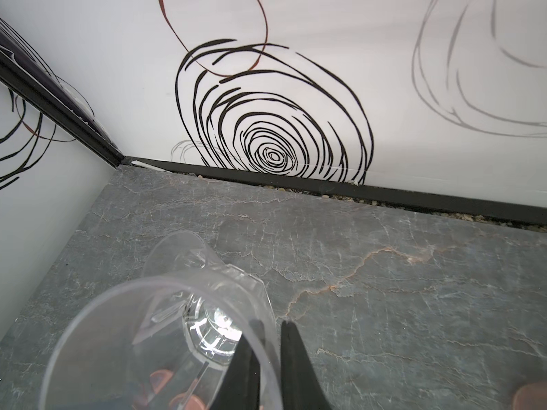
<question>Who's closer to the camera, the spot at pixel x=247, y=49 or the spot at pixel x=4, y=197?</question>
<answer>The spot at pixel x=247, y=49.</answer>
<question>Estimate the true distance between the spot at pixel x=247, y=49 and the spot at pixel x=299, y=35. No need to be exact. Say it as you would aloud.</question>
<answer>Six centimetres.</answer>
<question>Please compare the spot at pixel x=17, y=304 and the spot at pixel x=299, y=35 and say which is nearer to the camera.</question>
<answer>The spot at pixel x=299, y=35.</answer>
<question>Depth of the spot at pixel x=156, y=49 from the viewer? No need to be exact. Say it as you would aloud.</question>
<answer>Thirty centimetres.</answer>
<question>Say the depth of the spot at pixel x=175, y=57. No need to be exact. Say it as you would aloud.</question>
<answer>Thirty centimetres.</answer>
<question>Measure the straight-line distance from the spot at pixel x=17, y=304 to the spot at pixel x=156, y=49. No need to be exact. Say it as you would aloud.</question>
<answer>Fifty-five centimetres.</answer>
<question>What's the depth of the spot at pixel x=479, y=211 in this frame? No need to be exact. Say it as you would aloud.</question>
<answer>Twenty-nine centimetres.</answer>
<question>Not the pixel distance, the real one: how far is the spot at pixel x=175, y=57 from the spot at pixel x=4, y=197? No need to be exact. Say it as you would aloud.</question>
<answer>Forty-two centimetres.</answer>
